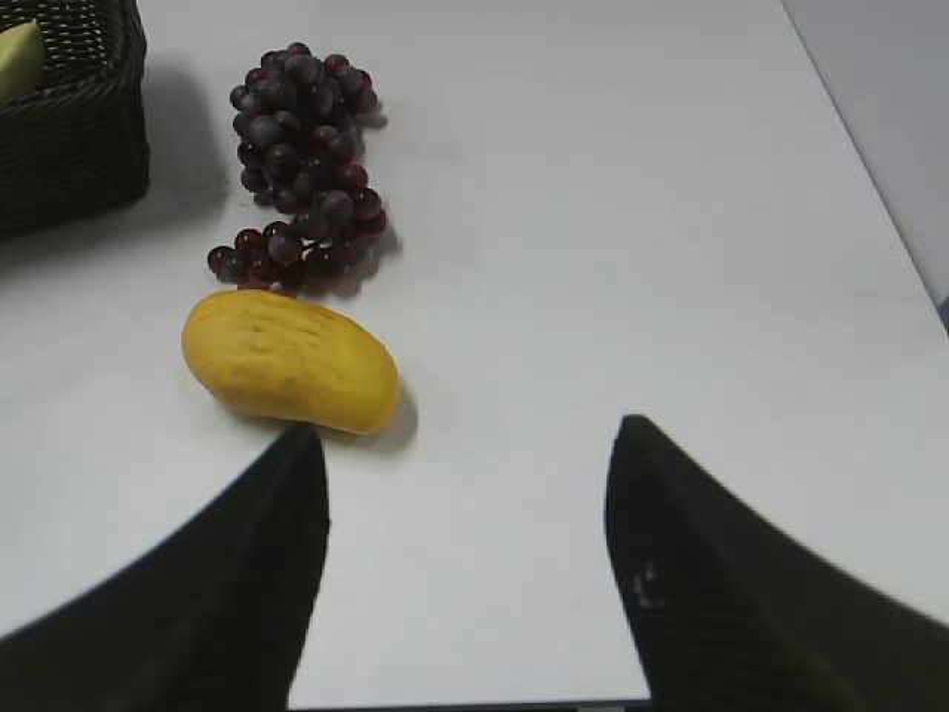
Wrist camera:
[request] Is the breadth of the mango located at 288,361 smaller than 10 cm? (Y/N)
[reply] Y
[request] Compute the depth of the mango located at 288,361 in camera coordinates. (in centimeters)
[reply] 33.4 cm
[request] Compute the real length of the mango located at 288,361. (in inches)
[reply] 4.2 in
